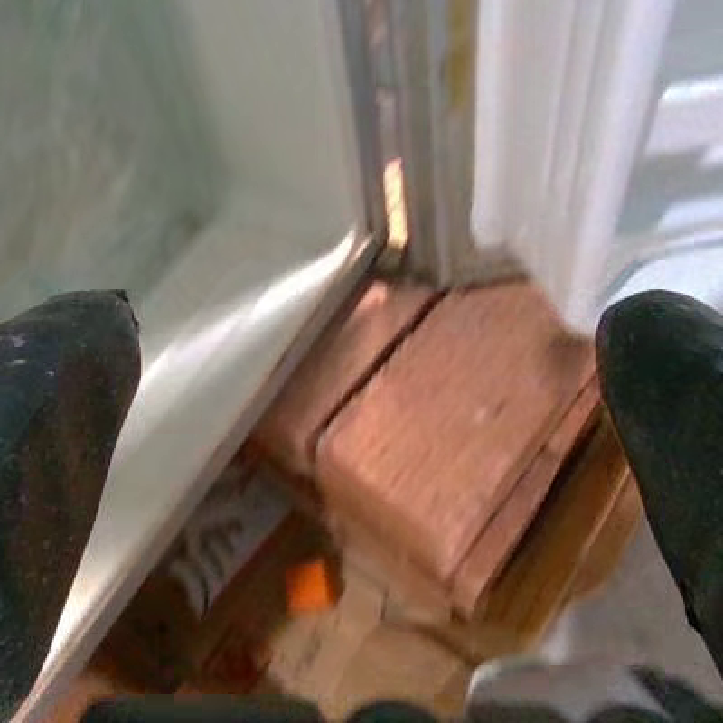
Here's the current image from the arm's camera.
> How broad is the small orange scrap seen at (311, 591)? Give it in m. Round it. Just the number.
0.04
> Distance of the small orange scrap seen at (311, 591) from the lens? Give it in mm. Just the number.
541
